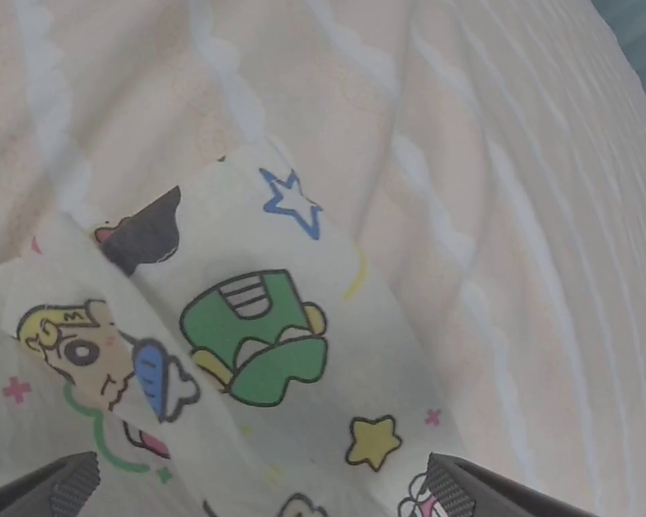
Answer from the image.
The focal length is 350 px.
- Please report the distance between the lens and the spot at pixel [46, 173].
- The spot at pixel [46, 173] sits about 9.6 centimeters away.
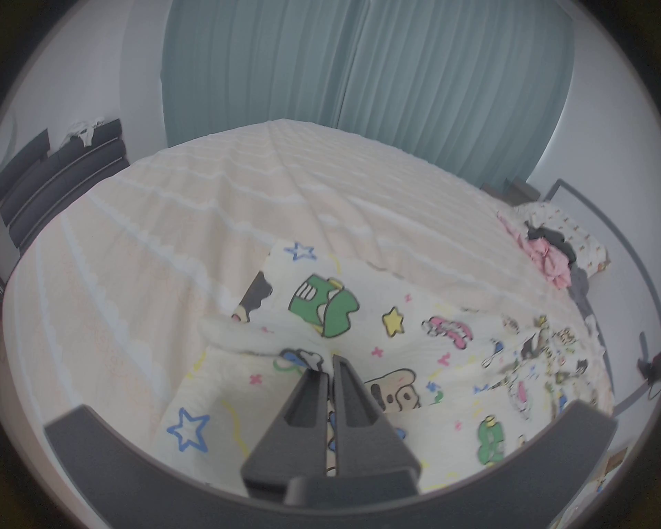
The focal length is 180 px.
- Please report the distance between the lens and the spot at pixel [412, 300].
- The spot at pixel [412, 300] sits about 13.6 centimeters away.
